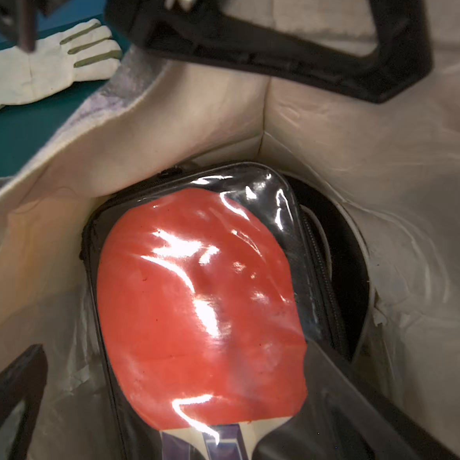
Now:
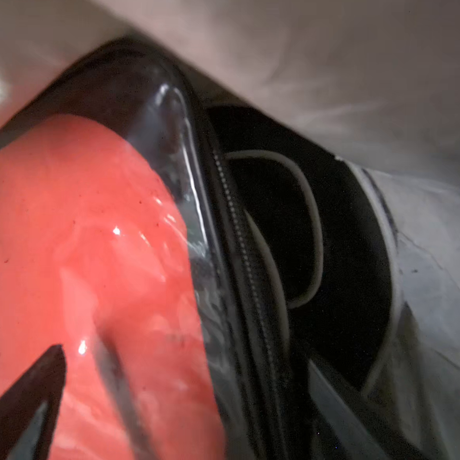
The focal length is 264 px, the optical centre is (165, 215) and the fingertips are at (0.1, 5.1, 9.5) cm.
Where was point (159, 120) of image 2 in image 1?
[262, 191]
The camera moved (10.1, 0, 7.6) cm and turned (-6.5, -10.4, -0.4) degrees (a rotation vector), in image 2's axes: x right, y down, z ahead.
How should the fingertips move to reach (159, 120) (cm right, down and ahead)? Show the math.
In image 1: (262, 191)
Lens distortion: small
Corrected for the turn = (262, 191) rotated by (6.5, 10.4, 0.4) degrees = (324, 158)
Parallax in x = 324 - 159 = 165 px
Pixels from centre = 324 - 165 = 159 px
Depth = (focal length × move right - pixels from centre × move ahead) / parallax = (264 × 10.1 - 159 × 7.6) / 165 = (2666.4 - 1208.4) / 165 = 1458 / 165 = 8.8 cm
Right of the camera ≈ -0.2 cm
Down from the camera ≈ -3.0 cm
From the fingertips = (right, down, depth) - fingertips = (-0.2, -3.0, 8.8) - (0.1, 5.1, 9.5) = (-0.3, -8.1, -0.7) cm
Would the fingertips close on that exact spot? no
